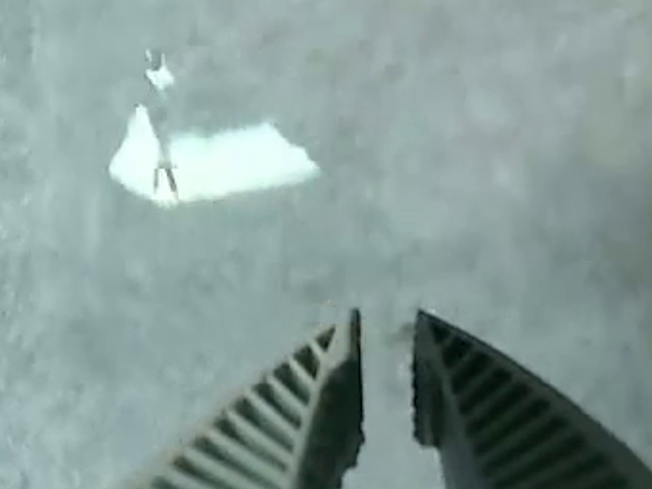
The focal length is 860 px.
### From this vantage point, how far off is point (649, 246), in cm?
20.7 cm or so.

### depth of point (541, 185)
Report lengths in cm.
Close to 22.0 cm.

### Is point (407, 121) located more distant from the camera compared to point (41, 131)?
no

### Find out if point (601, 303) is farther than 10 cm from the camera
yes

